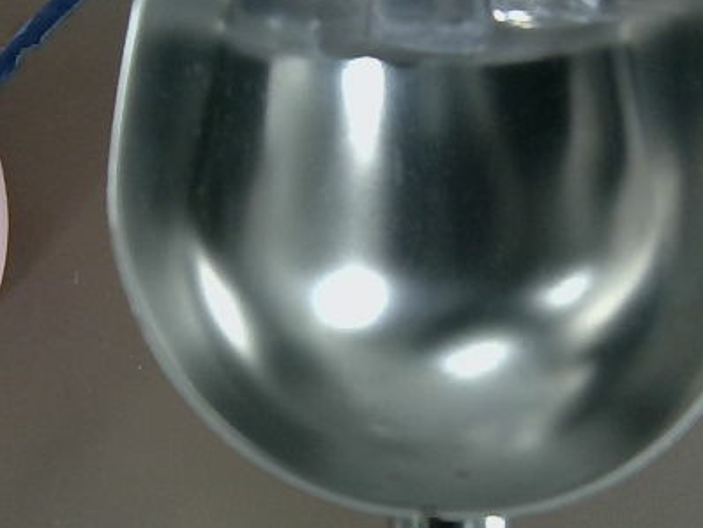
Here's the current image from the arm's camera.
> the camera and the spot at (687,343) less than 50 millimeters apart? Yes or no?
no
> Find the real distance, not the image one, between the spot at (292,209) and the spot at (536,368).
42 millimeters
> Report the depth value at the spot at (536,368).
110 millimeters
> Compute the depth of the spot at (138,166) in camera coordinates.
123 millimeters
